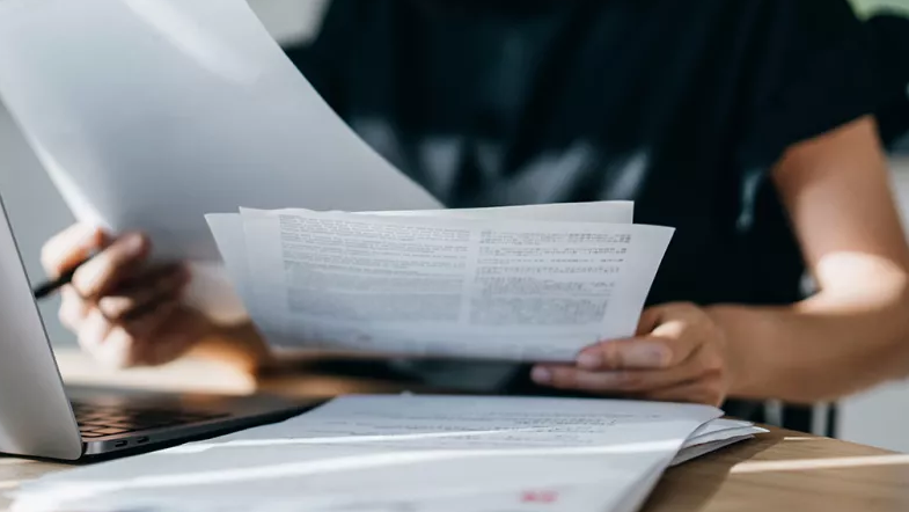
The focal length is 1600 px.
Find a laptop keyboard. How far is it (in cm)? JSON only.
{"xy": [132, 419], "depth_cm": 72.6}
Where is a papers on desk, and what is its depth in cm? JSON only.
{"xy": [407, 472], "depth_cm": 59.0}
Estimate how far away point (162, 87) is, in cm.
73.8
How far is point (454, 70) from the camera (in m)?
1.088
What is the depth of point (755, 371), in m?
0.800
